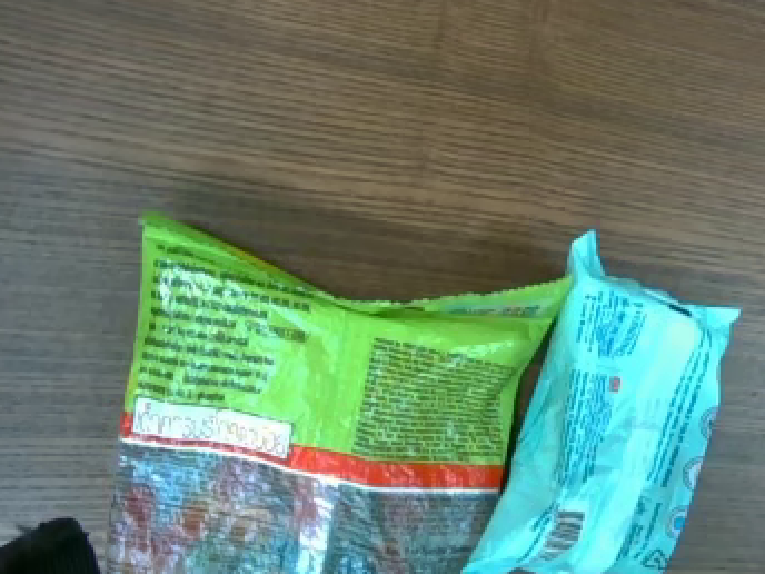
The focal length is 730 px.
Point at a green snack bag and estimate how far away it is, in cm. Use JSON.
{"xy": [316, 412], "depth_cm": 22.9}
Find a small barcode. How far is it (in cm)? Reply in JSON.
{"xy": [563, 532], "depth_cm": 24.6}
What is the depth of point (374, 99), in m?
0.259
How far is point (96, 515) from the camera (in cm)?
24.0
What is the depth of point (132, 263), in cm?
24.0
